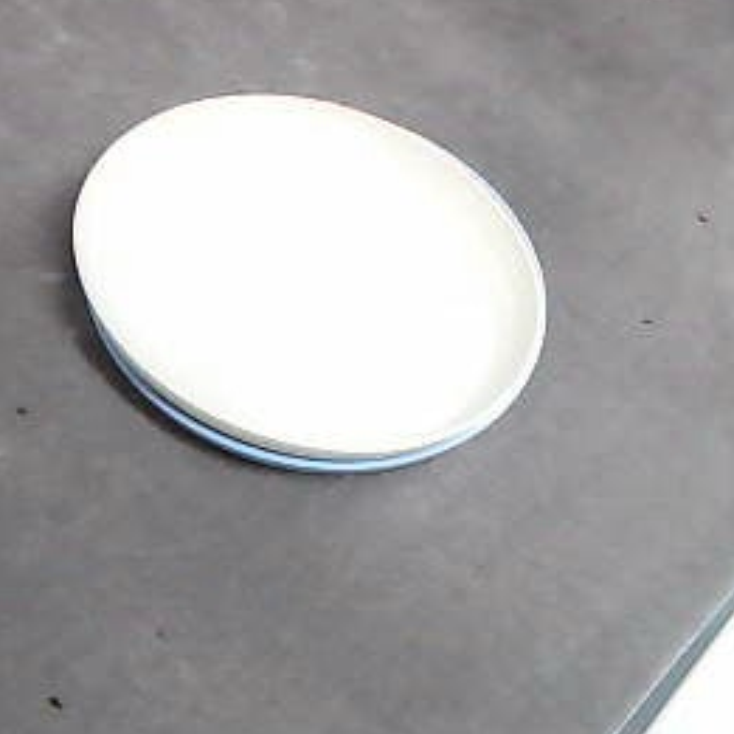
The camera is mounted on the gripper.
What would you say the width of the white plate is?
20.1 centimeters
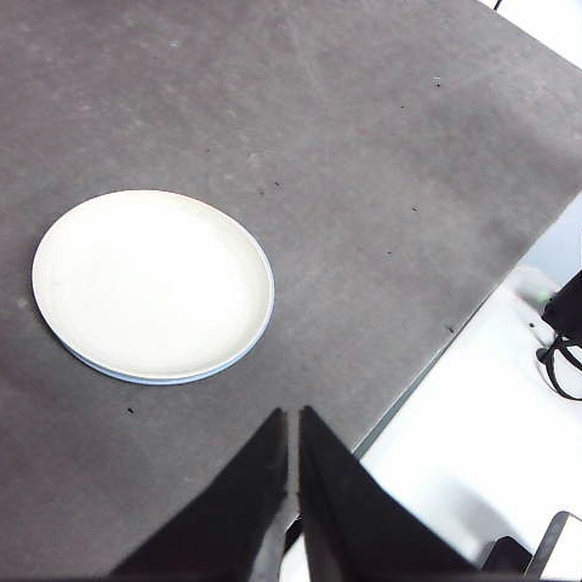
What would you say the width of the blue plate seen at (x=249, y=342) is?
21.0 centimeters
